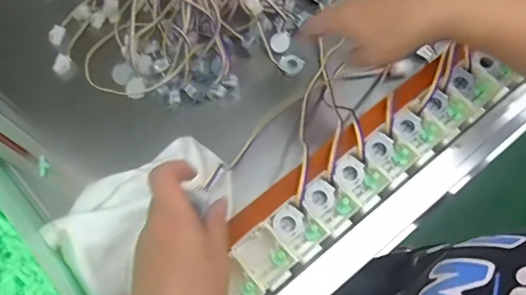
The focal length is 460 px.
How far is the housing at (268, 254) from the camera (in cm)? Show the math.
Edges: (247, 235), (285, 281)
Real span ≈ 4.9 cm
Span in pixels = sqrt((285 - 247)^2 + (281 - 235)^2) = 60 px
Depth = focal length * real span / span in pixels = 460 * 4.9 / 60 = 37.6 cm
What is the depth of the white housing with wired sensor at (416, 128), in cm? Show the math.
Edges: (394, 114), (441, 139)
Real span ≈ 4.9 cm
Span in pixels = sqrt((441 - 394)^2 + (139 - 114)^2) = 53 px
Depth = focal length * real span / span in pixels = 460 * 4.9 / 53 = 42.5 cm
